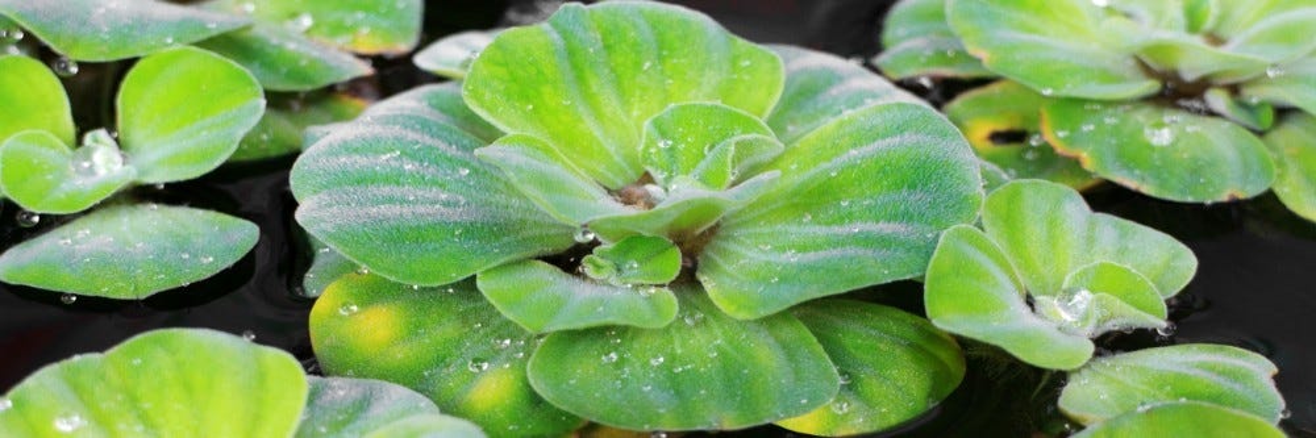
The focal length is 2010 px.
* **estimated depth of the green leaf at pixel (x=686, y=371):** 30 cm.
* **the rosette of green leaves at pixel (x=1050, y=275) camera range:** 32 cm.
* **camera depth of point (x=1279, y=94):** 37 cm.
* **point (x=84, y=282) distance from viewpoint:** 32 cm.
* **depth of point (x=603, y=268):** 31 cm.
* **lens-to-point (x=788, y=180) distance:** 33 cm.
